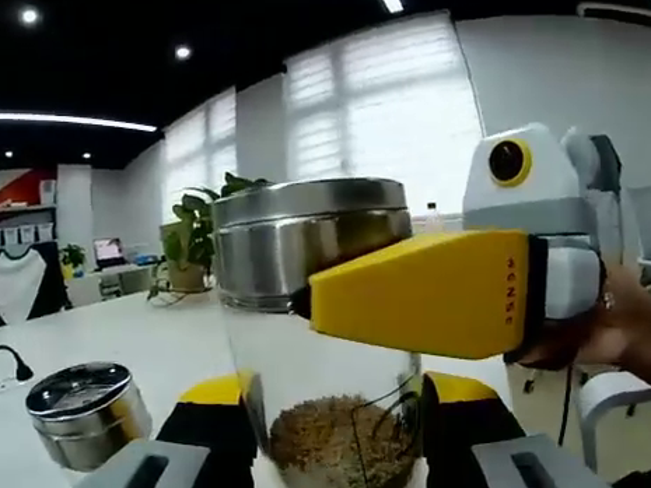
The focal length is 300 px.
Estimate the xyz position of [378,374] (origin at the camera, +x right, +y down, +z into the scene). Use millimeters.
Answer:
(14, 34, 71)

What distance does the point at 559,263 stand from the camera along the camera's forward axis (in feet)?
0.195

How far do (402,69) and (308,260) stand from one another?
2548 millimetres

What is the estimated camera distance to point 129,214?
422.9 centimetres

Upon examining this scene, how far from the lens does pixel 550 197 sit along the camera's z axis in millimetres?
106

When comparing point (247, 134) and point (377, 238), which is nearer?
point (377, 238)

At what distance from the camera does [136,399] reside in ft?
0.269

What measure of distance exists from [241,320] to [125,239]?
5557 mm

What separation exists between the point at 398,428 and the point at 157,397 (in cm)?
31.6

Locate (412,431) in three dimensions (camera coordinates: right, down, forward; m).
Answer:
(0.027, 0.059, 0.076)

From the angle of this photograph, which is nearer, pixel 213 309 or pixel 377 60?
pixel 213 309

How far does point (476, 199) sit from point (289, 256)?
0.127m

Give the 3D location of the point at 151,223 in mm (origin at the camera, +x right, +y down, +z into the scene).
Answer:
(-2631, -321, 3894)

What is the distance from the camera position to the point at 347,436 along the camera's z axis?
0.069 metres

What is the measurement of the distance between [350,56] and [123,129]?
3608 mm

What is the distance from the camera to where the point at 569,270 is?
0.057 m

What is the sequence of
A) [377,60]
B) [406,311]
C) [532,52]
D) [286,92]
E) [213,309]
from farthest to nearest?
[286,92], [377,60], [532,52], [213,309], [406,311]

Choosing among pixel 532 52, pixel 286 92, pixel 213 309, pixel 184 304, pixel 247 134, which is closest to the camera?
pixel 213 309

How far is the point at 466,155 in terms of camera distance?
1.922 meters

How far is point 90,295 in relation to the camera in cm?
296.2

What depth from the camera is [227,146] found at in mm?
3037

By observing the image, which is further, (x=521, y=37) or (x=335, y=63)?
(x=335, y=63)

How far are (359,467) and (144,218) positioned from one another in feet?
15.991
